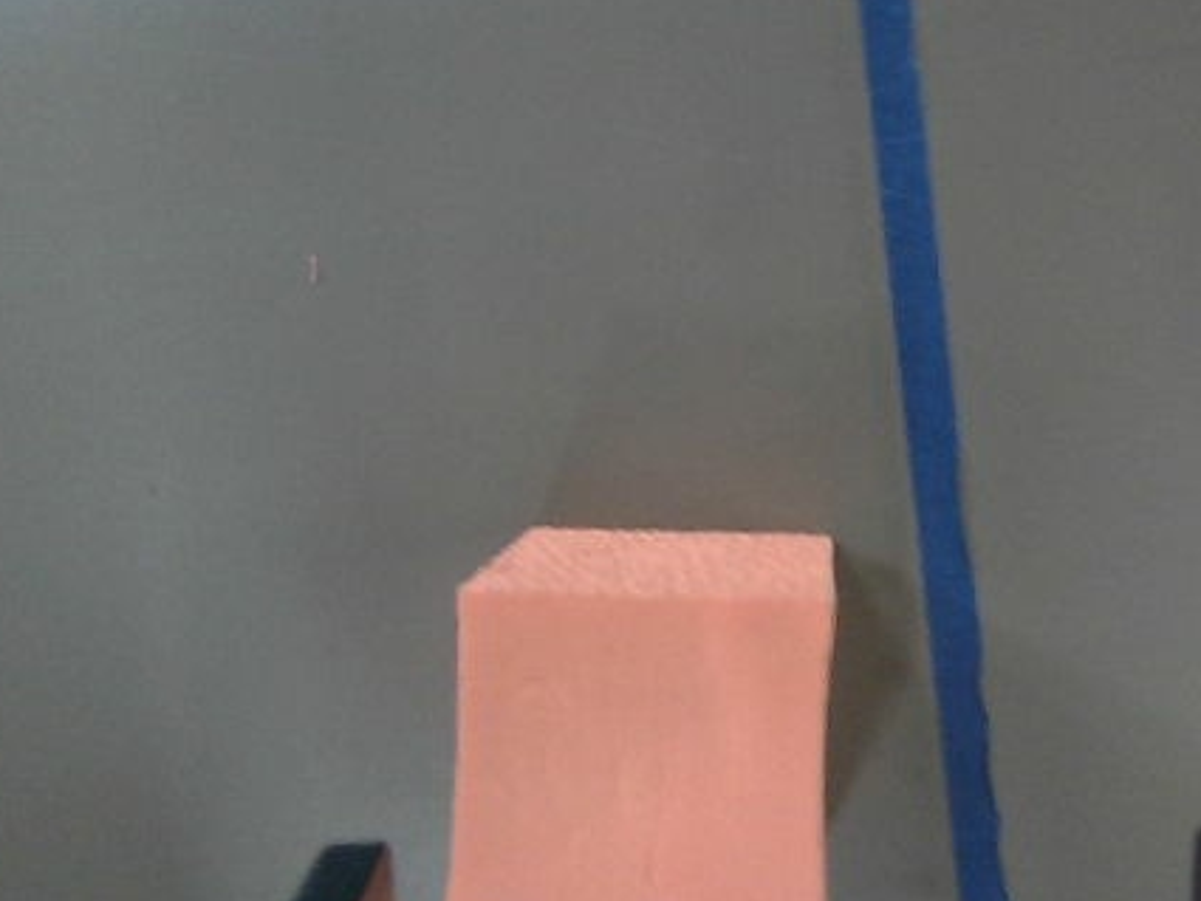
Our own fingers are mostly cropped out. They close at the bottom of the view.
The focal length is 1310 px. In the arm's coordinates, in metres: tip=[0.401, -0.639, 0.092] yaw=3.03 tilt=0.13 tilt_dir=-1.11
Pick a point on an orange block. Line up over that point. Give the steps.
Orange block: pixel (645, 670)
Spot straight below the gripper: (787, 782)
Offset right in the picture: about -0.021 m
Offset up in the picture: about 0.017 m
Picture right, in the arm's axes = (cos(yaw), sin(yaw)) = (cos(3.03), sin(3.03)) = (-0.994, 0.111)
Picture up, in the arm's axes = (-sin(yaw), cos(yaw)) = (-0.111, -0.994)
Move = offset right * picture right + offset up * picture up = -0.021 * (-0.994, 0.111) + 0.017 * (-0.111, -0.994) = (0.019, -0.019) m
New position = tip + move = (0.401, -0.639) + (0.019, -0.019) = (0.420, -0.658) m
Distance to move = sqrt(0.019^2 + (-0.019)^2) = 0.027 m
Lined up to begin with (within 0.02 m)? 0.027 >= 0.02, so no
